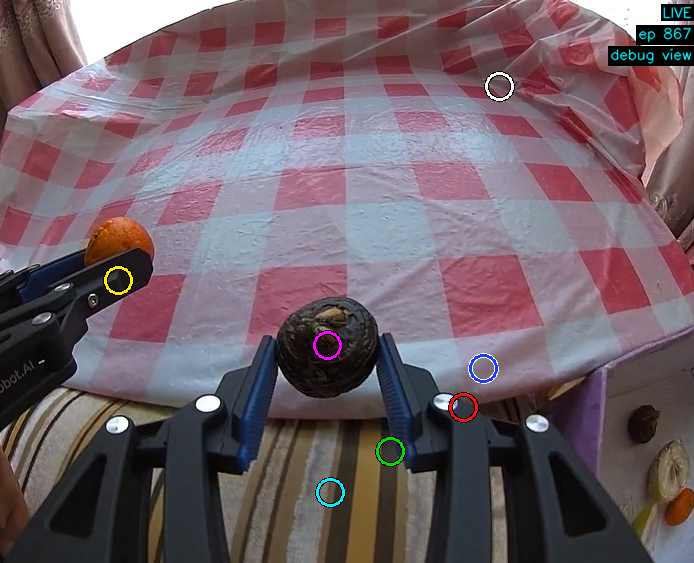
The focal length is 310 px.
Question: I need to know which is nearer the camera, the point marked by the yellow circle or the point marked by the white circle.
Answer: the point marked by the yellow circle

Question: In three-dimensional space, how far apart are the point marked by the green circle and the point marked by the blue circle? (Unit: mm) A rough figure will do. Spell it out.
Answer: sixty-one millimetres

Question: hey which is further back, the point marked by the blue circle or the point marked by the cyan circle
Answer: the point marked by the blue circle

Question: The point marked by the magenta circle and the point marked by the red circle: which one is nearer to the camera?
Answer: the point marked by the red circle

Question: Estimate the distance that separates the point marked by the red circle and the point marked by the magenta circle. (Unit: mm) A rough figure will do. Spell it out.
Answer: fifty-one millimetres

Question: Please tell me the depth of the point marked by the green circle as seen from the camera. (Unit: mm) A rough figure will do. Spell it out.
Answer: one hundred twenty-eight millimetres

